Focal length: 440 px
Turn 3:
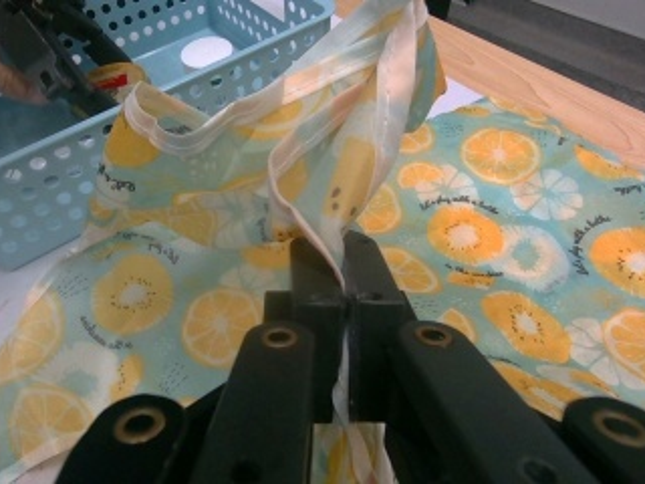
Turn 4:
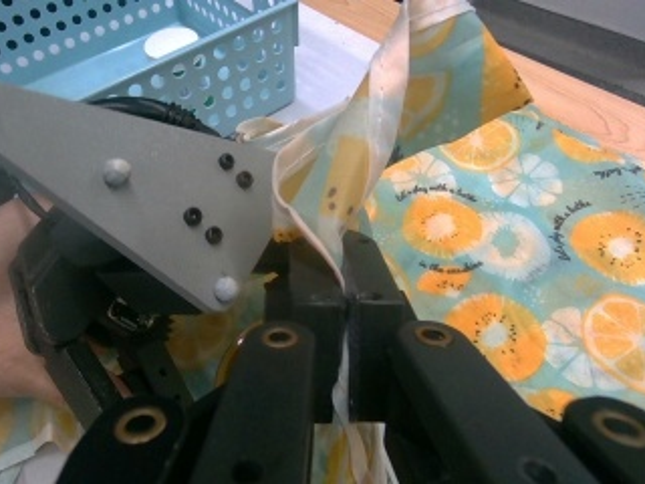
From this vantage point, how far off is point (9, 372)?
155 mm
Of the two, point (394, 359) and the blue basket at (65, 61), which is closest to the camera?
point (394, 359)
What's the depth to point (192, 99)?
284 mm
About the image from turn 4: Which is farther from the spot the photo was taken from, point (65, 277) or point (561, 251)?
point (561, 251)
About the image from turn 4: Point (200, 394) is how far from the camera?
214 mm
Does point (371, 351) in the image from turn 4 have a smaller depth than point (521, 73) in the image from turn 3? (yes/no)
yes
